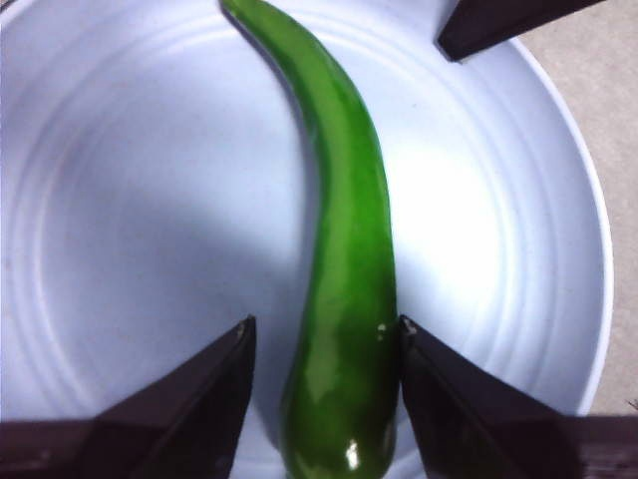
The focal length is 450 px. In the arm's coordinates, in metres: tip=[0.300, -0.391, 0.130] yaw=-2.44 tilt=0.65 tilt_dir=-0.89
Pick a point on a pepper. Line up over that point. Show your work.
Pepper: pixel (344, 289)
Where the gripper would land: (326, 331)
Offset right in the picture ≈ 0.005 m
Offset up in the picture ≈ 0.011 m
Picture right, in the arm's axes = (cos(yaw), sin(yaw)) = (cos(-2.44), sin(-2.44)) = (-0.764, -0.645)
Picture up, in the arm's axes = (-sin(yaw), cos(yaw)) = (0.645, -0.764)
Move = offset right · picture right + offset up · picture up = 0.005 · (-0.764, -0.645) + 0.011 · (0.645, -0.764) = (0.003, -0.012) m
Target = tip + move = (0.300, -0.391) + (0.003, -0.012) = (0.303, -0.403) m
Distance to move = √(0.003² + (-0.012)²) = 0.012 m
Lined up before moving (within 0.02 m)? 0.012 < 0.02, so yes
